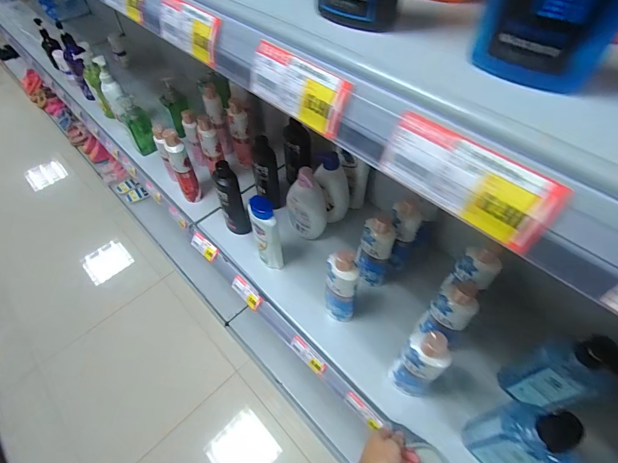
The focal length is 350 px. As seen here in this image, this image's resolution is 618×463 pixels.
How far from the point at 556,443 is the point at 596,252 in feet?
1.202

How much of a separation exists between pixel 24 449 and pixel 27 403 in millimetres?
177

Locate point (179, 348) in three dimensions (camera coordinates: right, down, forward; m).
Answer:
(-0.626, 0.563, 1.663)

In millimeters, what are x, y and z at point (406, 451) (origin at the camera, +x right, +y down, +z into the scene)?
(162, 367, 593)

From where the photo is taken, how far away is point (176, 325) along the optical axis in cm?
170.5

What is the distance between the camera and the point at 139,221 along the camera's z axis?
5.772 feet

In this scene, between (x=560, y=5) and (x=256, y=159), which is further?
(x=256, y=159)

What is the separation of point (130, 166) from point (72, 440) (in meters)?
1.143

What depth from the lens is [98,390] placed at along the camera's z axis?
1.508 meters

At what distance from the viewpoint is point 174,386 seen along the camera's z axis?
5.140 feet

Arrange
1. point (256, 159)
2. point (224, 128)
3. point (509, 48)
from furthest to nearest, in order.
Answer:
point (224, 128)
point (256, 159)
point (509, 48)

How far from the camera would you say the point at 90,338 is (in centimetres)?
159.8

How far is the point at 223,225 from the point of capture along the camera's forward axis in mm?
920

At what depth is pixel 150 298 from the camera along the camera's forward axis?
1714 millimetres

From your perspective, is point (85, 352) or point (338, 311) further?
point (85, 352)

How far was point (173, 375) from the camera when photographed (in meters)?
1.599

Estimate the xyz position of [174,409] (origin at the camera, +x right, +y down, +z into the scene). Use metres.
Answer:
(-0.591, 0.776, 1.516)

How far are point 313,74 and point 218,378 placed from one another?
1656 mm

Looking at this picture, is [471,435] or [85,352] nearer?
[471,435]

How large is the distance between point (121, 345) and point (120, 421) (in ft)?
1.045

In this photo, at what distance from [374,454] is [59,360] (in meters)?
1.560

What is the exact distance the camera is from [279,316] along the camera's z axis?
2.506 feet

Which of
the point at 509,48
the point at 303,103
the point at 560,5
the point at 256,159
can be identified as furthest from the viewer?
the point at 256,159
